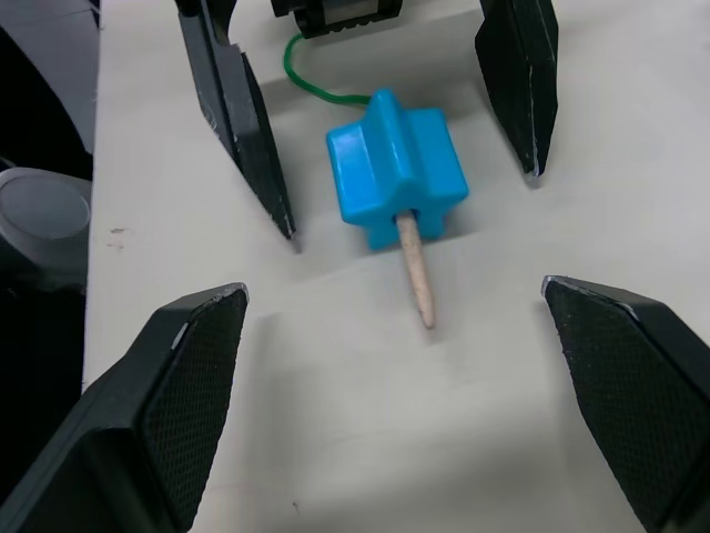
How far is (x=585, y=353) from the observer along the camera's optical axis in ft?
0.279

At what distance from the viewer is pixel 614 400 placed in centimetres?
7.5

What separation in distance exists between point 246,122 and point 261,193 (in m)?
0.019

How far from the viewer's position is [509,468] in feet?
0.304

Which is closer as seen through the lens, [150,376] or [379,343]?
[150,376]

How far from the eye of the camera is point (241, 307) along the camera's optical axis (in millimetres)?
95

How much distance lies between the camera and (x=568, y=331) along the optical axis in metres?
0.091

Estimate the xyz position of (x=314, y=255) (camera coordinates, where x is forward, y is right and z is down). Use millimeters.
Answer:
(124, -11, -2)

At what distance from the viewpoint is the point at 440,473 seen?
9.4 cm

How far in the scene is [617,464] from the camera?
7.5 cm

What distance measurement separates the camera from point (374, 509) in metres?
0.092

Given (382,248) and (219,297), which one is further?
(382,248)

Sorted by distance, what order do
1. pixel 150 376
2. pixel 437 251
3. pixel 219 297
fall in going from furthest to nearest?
1. pixel 437 251
2. pixel 219 297
3. pixel 150 376

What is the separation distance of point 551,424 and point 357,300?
5.4cm

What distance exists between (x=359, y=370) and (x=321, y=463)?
23mm

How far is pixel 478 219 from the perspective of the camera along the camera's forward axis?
12.4 centimetres

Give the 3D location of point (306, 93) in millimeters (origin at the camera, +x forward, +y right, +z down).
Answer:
(153, -17, -60)

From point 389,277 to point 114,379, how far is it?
7.2cm

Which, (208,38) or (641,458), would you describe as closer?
(641,458)

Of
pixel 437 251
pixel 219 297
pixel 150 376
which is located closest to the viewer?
pixel 150 376

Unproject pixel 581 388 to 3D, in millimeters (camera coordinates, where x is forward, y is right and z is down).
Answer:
(86, 45, 25)

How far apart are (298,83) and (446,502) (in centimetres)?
13.7
